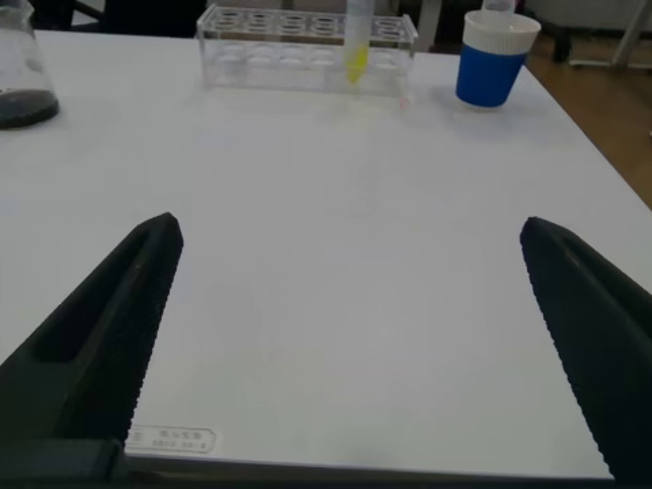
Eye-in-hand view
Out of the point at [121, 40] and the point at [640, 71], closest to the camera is the point at [121, 40].
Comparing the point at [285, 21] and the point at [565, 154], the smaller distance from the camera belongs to the point at [565, 154].
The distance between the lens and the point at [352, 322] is 280 millimetres.
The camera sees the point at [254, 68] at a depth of 517 millimetres.
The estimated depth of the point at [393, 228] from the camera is 349 millimetres.
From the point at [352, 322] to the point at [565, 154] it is 315 millimetres.
